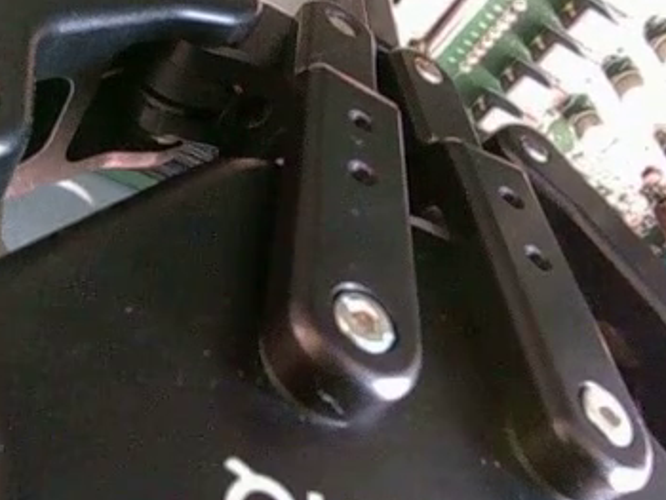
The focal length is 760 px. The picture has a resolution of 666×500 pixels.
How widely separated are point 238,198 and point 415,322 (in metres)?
0.03

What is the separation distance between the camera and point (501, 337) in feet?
0.30

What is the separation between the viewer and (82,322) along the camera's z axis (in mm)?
70

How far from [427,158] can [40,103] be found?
0.199 ft

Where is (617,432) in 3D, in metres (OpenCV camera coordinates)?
(0.030, 0.020, 0.085)

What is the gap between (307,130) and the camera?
101 mm

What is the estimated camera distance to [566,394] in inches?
3.33

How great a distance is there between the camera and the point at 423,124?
4.95 inches

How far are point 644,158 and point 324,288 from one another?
0.495 feet

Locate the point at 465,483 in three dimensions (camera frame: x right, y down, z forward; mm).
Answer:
(13, 23, 78)

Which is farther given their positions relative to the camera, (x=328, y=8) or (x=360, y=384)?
(x=328, y=8)

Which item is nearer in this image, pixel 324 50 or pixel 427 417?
pixel 427 417

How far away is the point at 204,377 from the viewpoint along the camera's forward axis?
0.234ft

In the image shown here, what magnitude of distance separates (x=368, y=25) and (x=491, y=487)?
0.10m

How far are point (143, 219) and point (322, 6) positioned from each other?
0.07 m

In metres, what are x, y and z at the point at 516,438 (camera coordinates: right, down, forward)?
(0.020, 0.021, 0.085)

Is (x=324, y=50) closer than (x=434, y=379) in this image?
No

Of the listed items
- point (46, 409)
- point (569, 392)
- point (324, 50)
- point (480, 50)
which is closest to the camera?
point (46, 409)

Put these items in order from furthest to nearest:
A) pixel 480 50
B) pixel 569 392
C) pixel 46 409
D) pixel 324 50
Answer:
1. pixel 480 50
2. pixel 324 50
3. pixel 569 392
4. pixel 46 409

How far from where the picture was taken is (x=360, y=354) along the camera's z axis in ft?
0.24

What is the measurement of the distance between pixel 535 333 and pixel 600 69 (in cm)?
11.5

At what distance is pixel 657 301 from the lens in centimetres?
12.1

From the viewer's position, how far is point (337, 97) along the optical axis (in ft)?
0.36
